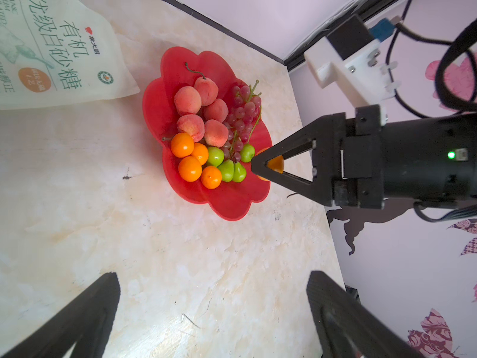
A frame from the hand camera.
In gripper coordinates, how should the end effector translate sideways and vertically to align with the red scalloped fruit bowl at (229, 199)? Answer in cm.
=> right by 3.2 centimetres / down by 9.1 centimetres
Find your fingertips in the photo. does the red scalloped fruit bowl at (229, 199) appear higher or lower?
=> higher
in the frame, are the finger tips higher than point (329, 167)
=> no
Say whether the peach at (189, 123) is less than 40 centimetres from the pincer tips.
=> yes
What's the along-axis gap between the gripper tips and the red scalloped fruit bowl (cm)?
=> 19.9 centimetres
